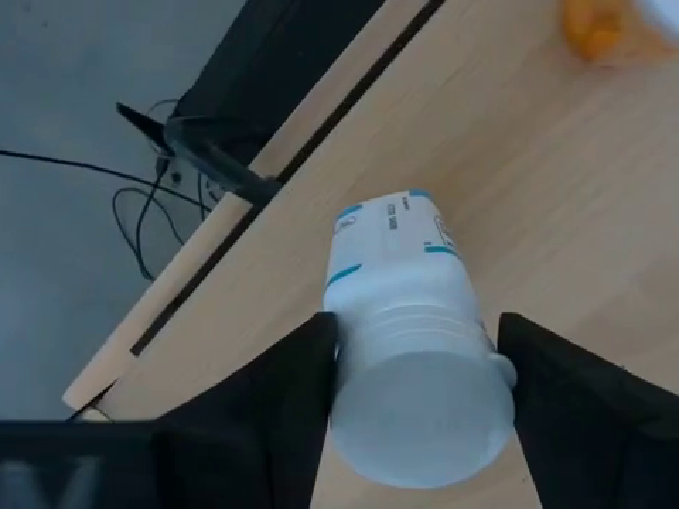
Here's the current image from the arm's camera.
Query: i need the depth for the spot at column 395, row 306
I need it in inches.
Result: 3.9in
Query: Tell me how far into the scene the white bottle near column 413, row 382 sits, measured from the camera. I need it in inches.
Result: 3.4in
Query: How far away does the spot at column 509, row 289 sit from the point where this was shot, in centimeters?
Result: 16.7cm
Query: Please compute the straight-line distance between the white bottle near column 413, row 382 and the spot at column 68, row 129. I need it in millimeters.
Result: 1430mm
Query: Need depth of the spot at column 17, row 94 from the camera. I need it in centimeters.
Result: 126.6cm
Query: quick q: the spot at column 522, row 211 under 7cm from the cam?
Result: no
